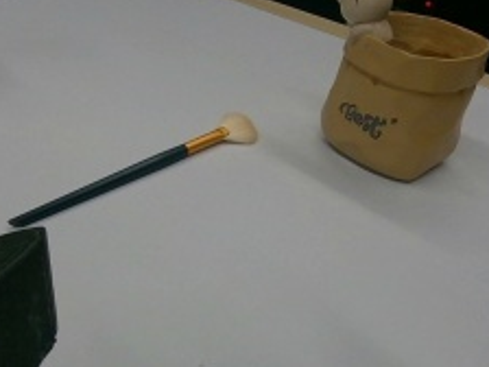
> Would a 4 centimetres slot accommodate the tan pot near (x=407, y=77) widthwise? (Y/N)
N
